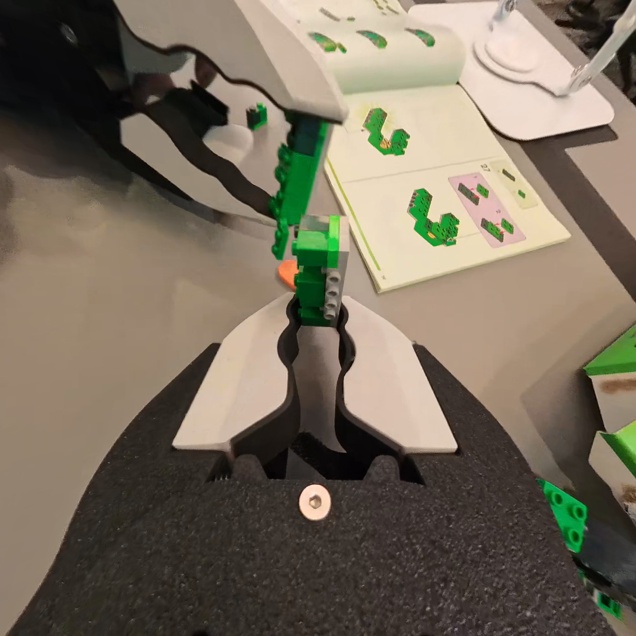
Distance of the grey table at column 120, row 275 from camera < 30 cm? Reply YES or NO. YES
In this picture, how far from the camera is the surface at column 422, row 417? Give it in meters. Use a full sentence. The surface at column 422, row 417 appears at a camera distance of 0.069 m.
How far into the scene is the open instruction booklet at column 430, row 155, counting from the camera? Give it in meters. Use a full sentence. From the viewpoint of this photo, the open instruction booklet at column 430, row 155 is 0.236 m away.
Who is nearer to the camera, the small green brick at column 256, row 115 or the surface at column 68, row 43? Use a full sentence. The small green brick at column 256, row 115 and the surface at column 68, row 43 differ in depth, and the closer of them is the surface at column 68, row 43.
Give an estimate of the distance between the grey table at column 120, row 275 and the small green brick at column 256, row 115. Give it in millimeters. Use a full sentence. The small green brick at column 256, row 115 lies at a distance from the grey table at column 120, row 275 of about 161 mm.
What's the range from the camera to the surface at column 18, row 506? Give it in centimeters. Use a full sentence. The z-distance from the camera to the surface at column 18, row 506 is 12.3 cm.
